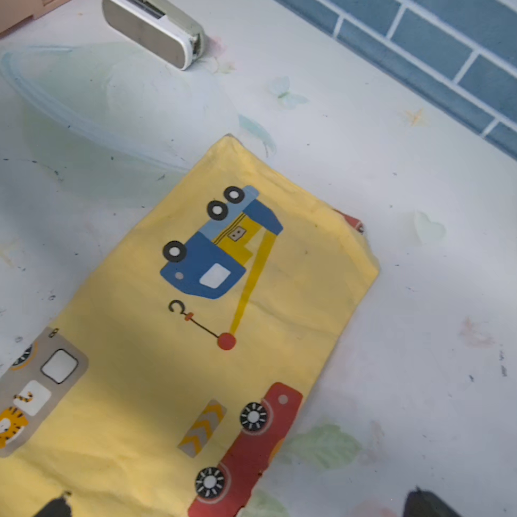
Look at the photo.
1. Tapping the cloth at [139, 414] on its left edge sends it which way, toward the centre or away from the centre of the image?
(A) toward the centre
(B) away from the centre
A
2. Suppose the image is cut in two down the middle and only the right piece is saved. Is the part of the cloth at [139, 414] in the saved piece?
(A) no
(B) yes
A
